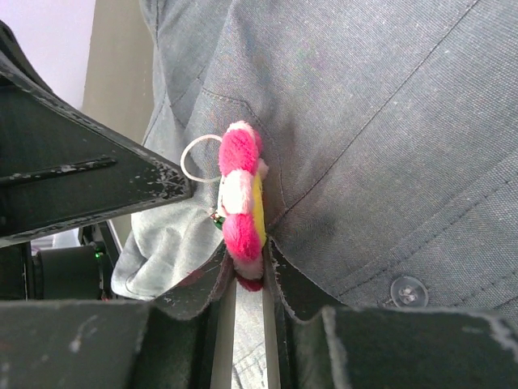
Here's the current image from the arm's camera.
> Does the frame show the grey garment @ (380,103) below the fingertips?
no
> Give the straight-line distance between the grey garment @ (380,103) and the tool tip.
3.2 inches
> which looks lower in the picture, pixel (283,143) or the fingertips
the fingertips
